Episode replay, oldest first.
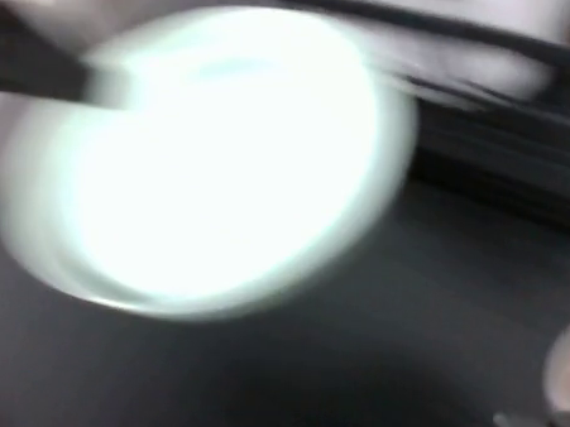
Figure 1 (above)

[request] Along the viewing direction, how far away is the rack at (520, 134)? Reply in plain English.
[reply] I'd say 52.5 cm.
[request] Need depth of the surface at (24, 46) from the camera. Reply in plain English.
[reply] Close to 37.5 cm.
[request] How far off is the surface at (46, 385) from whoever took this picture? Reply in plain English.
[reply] 53.9 cm from the camera.
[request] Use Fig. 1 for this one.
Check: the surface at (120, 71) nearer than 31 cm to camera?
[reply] No
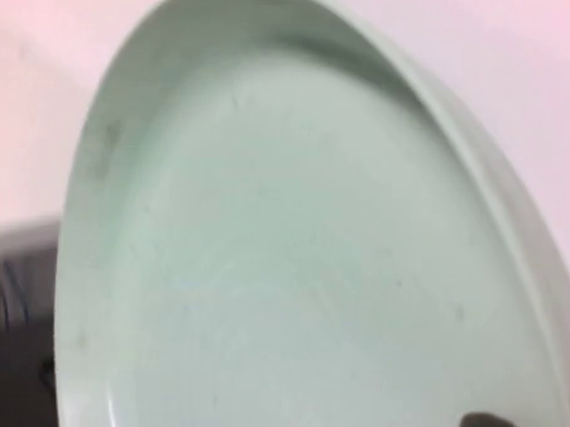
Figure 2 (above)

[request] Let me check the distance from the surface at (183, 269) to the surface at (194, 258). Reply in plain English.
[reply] That's roughly 0.6 cm.
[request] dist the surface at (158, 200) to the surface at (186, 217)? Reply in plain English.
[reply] Just about 1.4 cm.
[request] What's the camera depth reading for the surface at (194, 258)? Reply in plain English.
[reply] It's 21.6 cm away.
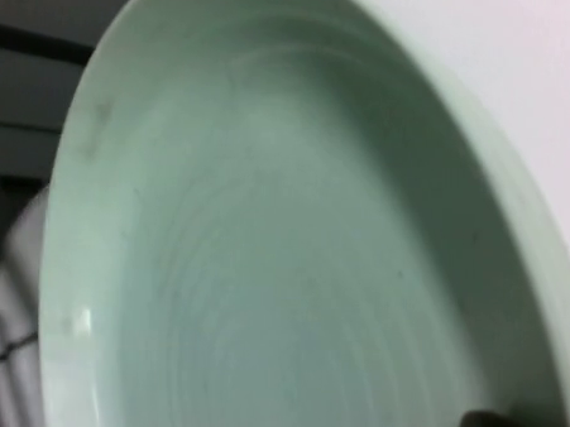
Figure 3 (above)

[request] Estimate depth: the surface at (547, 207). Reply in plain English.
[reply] Roughly 43.2 cm.
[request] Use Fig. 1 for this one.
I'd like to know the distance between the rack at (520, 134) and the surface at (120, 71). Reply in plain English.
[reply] I get 26.8 cm.
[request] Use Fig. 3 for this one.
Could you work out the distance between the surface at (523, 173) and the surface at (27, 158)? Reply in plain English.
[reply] Approximately 27.4 cm.
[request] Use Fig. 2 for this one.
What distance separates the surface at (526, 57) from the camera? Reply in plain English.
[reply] Roughly 44.6 cm from the viewpoint.
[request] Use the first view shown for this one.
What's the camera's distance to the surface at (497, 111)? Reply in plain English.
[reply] That's 54.0 cm.
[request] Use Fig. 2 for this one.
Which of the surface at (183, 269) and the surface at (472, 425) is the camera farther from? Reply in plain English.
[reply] The surface at (183, 269), by depth.
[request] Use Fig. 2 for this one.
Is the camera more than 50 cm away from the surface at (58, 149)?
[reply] Yes
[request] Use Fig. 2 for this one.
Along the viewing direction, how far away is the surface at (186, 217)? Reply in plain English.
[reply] Roughly 21.7 cm from the viewpoint.
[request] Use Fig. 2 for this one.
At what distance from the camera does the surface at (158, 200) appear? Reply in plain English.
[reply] Depth: 22.6 cm.
